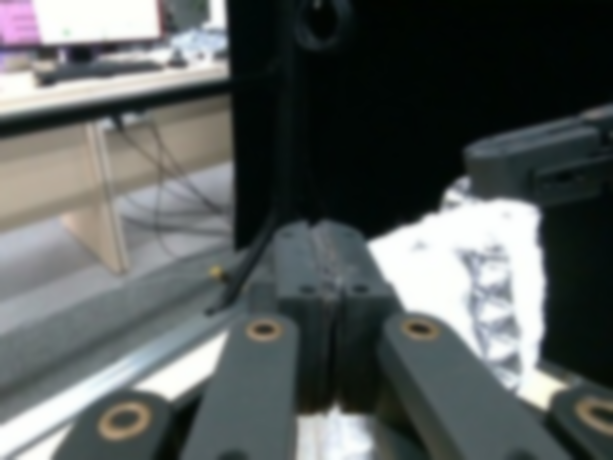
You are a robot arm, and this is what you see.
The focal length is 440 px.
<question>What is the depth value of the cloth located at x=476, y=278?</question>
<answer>0.11 m</answer>
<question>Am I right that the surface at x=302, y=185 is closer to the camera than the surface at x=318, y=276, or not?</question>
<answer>no</answer>
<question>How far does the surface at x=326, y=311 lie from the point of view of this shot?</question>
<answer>0.08 m</answer>
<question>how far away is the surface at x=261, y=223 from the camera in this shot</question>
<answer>1.58 m</answer>
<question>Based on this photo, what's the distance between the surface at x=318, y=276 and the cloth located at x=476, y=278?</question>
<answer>0.05 m</answer>
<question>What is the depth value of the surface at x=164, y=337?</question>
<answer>1.35 m</answer>
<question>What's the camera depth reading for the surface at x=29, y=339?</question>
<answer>1.34 m</answer>
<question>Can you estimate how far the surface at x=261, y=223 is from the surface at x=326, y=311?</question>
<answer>1.51 m</answer>
